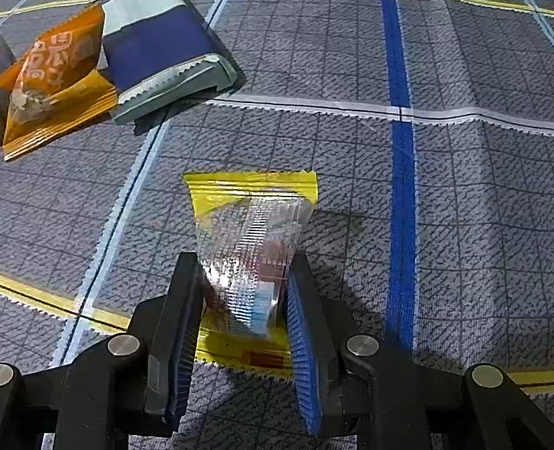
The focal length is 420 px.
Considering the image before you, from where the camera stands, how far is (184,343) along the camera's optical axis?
8.9 centimetres

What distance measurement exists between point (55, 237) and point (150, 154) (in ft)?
0.174

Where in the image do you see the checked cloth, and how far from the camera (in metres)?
(509, 173), 0.147 metres

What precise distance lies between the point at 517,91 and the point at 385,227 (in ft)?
0.343

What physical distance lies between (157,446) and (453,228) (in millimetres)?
118

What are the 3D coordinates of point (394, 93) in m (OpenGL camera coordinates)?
(0.054, 0.057, -0.175)

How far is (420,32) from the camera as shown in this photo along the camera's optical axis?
0.649 feet

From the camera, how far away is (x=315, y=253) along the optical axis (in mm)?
139

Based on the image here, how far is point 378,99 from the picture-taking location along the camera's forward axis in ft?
0.571

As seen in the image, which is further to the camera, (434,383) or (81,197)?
(81,197)

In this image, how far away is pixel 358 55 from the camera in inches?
7.54

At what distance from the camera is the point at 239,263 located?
0.114 metres

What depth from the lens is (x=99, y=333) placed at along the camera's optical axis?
0.129 meters

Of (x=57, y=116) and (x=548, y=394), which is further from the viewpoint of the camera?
(x=57, y=116)

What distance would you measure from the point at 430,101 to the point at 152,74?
0.126 m

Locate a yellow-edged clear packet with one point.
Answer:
[251, 234]

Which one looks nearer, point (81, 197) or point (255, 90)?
point (81, 197)

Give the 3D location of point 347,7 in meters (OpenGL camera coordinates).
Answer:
(0.044, 0.125, -0.217)

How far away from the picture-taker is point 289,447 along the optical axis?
0.107 meters
